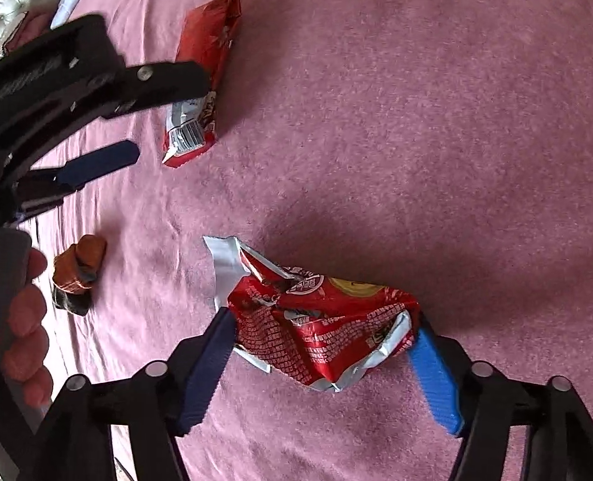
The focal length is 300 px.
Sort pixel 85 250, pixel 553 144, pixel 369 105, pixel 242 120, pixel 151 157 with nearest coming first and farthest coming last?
1. pixel 553 144
2. pixel 369 105
3. pixel 242 120
4. pixel 151 157
5. pixel 85 250

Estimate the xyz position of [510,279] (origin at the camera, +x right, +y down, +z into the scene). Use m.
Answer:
(0.078, 0.015, 0.087)

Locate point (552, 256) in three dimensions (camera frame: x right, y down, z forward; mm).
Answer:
(92, 7, 78)

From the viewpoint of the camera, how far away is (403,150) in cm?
10.5

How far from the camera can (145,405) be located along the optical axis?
0.059 meters

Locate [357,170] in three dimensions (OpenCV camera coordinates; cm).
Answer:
(2.4, -2.8, 11.5)

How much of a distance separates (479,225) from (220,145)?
0.436 ft

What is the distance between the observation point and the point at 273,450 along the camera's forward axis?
0.501ft

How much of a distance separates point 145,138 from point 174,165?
5.8cm

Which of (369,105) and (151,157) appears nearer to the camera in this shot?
(369,105)

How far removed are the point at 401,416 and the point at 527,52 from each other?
0.166 metres

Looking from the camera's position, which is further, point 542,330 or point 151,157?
point 151,157

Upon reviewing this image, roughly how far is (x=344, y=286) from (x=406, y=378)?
0.050 m

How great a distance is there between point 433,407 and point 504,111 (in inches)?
4.25

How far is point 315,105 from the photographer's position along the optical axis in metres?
0.123

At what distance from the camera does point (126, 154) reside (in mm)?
175

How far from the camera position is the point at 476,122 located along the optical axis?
0.293ft

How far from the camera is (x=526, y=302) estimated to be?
8.4 centimetres

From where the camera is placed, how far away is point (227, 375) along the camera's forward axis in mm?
166

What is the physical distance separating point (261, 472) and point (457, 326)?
6.67 inches

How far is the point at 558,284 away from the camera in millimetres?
76

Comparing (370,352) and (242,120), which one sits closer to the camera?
(370,352)

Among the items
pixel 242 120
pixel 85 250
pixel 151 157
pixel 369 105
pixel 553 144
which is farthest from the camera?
pixel 85 250
